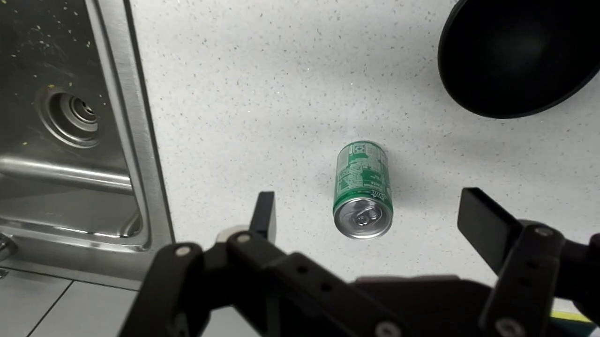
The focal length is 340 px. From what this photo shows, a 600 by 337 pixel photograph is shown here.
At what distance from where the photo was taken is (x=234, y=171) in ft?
1.44

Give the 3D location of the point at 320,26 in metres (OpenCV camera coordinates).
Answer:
(0.017, -0.132, 0.326)

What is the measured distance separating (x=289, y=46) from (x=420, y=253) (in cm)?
33.1

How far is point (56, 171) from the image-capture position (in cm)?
63.3

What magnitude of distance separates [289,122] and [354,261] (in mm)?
243

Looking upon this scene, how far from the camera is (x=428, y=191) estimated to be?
419mm

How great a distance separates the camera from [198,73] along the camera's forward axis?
14.52 inches

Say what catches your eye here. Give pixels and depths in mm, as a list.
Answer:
- bowl (516, 56): 305 mm
- can (363, 186): 318 mm

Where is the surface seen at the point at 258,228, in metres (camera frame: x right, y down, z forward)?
(-0.016, 0.023, 0.123)

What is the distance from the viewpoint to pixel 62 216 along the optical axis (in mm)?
583

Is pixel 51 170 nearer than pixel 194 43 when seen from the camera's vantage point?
No

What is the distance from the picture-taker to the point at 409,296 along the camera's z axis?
87 millimetres

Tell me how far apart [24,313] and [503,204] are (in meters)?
0.75

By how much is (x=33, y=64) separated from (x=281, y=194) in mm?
451

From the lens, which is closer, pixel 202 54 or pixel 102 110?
pixel 202 54

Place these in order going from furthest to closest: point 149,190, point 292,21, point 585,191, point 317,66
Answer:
point 149,190
point 585,191
point 317,66
point 292,21

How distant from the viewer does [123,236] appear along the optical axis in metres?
0.55

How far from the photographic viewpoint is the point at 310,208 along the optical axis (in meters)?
0.46
